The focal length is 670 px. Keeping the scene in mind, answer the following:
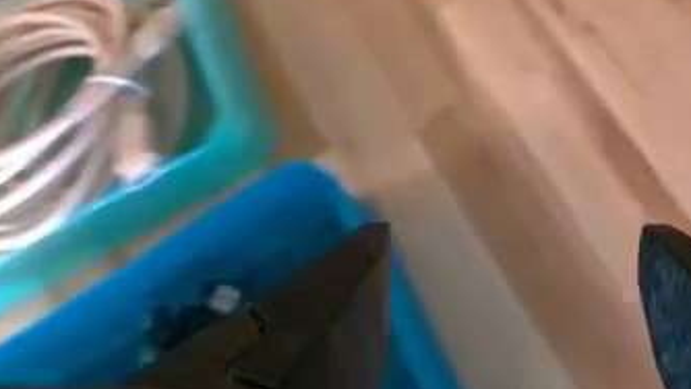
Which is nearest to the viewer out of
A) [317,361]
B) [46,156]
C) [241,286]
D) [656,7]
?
[317,361]

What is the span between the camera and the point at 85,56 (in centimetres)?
44.2

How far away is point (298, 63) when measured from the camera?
39.4 cm

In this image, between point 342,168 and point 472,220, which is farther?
point 342,168

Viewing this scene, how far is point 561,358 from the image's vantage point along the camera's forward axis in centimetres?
30.8

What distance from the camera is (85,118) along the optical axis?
1.142 ft

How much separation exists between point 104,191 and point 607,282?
0.248 meters

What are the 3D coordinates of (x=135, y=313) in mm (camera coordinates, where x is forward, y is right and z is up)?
(377, -106, -61)

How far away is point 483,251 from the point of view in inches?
13.07

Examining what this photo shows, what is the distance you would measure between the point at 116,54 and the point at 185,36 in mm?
50

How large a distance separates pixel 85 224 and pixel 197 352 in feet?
1.007

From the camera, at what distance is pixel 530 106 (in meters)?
0.333

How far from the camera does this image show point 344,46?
1.259 feet

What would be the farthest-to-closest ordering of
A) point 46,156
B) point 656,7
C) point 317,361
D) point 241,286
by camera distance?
point 241,286
point 46,156
point 656,7
point 317,361

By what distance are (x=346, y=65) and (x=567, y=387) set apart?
0.681ft

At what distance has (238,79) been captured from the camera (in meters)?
0.364

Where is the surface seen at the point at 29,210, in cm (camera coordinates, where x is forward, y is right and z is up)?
(35.1, -14.8, -0.6)

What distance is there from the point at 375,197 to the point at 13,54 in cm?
23.0

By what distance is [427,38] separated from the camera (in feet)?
1.191

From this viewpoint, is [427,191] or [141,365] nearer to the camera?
[427,191]

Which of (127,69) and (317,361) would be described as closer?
(317,361)

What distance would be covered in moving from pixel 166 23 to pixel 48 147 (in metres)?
0.082

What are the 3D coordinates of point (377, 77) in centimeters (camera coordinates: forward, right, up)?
(37.2, 1.9, 6.5)
